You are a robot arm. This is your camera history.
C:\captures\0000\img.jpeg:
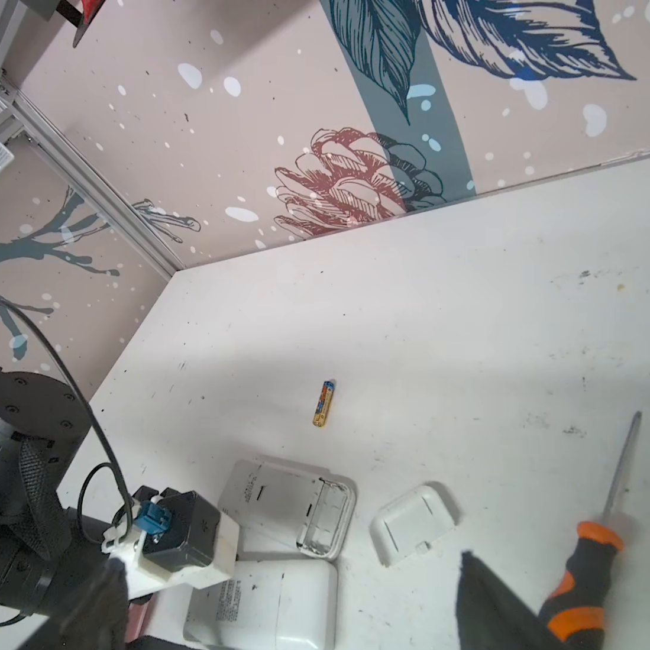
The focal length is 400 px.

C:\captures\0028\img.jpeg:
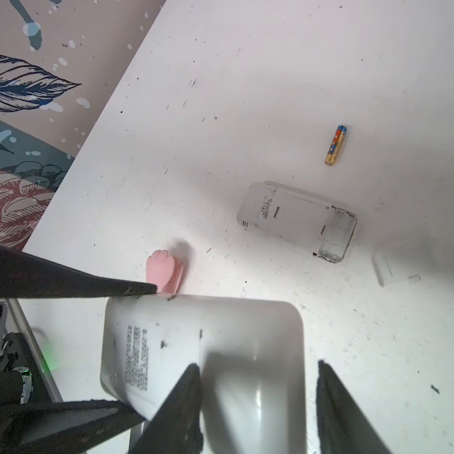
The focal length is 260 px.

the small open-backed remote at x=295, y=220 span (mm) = 127
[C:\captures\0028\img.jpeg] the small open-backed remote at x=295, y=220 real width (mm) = 56
